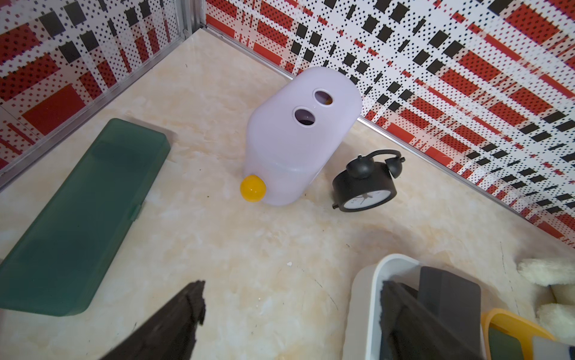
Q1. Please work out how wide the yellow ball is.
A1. roughly 30 mm

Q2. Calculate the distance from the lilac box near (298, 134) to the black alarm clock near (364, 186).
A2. Approximately 116 mm.

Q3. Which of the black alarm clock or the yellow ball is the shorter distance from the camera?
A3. The yellow ball is in front.

